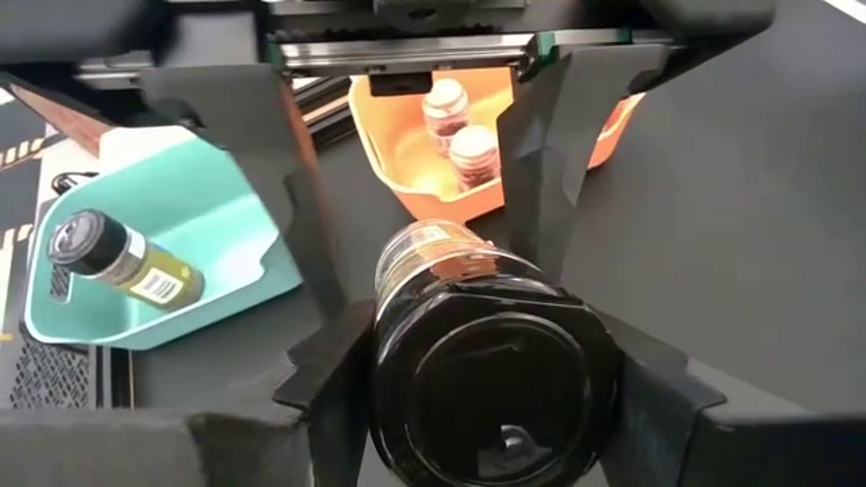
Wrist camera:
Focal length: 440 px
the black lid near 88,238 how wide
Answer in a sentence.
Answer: I'd say 4.6 cm.
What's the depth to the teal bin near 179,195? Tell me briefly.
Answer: Roughly 40.1 cm from the viewpoint.
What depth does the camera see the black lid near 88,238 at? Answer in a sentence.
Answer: The depth is 29.7 cm.
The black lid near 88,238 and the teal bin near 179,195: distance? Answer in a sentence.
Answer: They're about 11.2 cm apart.
